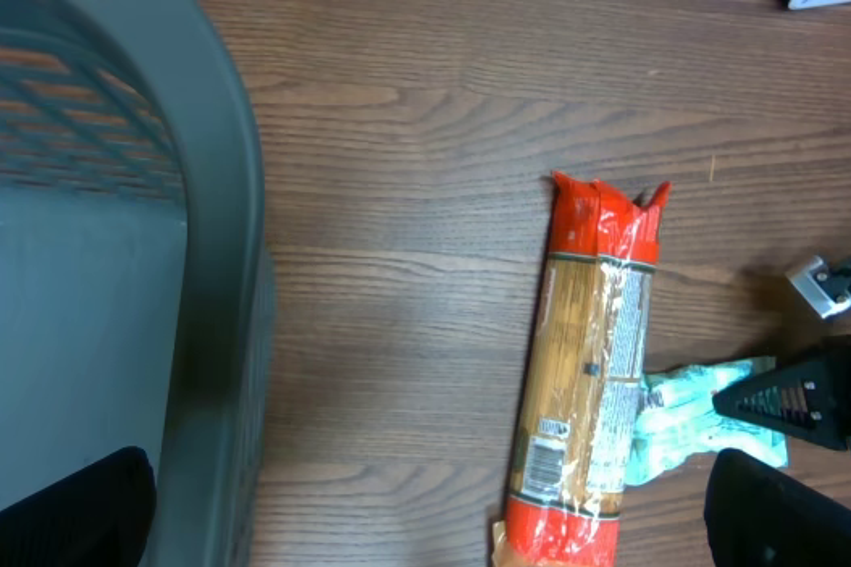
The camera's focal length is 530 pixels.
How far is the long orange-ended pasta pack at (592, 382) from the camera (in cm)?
37.1
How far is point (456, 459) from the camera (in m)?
0.40
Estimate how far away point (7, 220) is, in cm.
35.4
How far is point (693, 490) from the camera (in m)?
0.09
